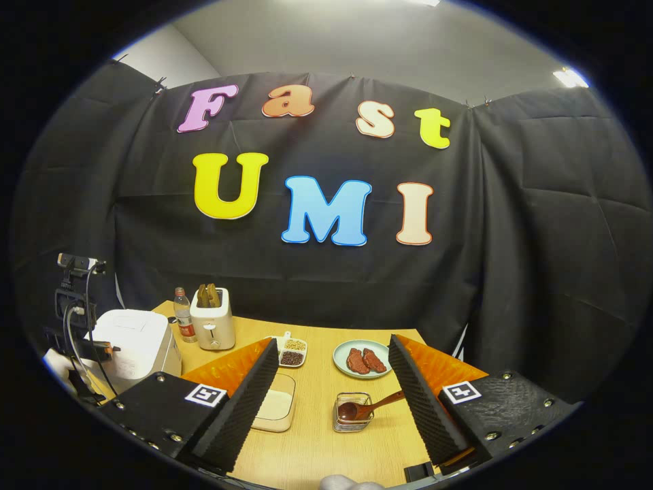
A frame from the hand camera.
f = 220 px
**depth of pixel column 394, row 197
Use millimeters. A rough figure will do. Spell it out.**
eight hundred fifty-two millimetres

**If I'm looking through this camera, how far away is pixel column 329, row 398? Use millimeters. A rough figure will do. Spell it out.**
four hundred twenty millimetres

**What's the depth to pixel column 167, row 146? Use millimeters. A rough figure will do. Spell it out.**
seven hundred sixteen millimetres

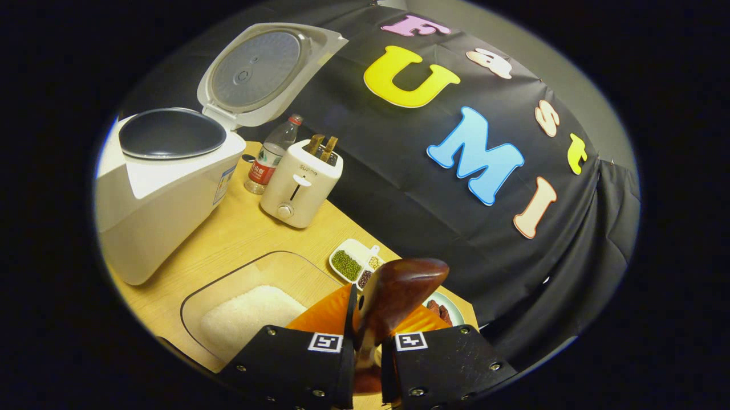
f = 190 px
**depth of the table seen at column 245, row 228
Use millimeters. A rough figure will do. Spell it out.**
two hundred seventy-four millimetres

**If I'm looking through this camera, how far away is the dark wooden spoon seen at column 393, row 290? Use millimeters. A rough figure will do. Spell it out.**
sixty millimetres

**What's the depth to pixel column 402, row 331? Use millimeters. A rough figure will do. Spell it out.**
seventy-three millimetres

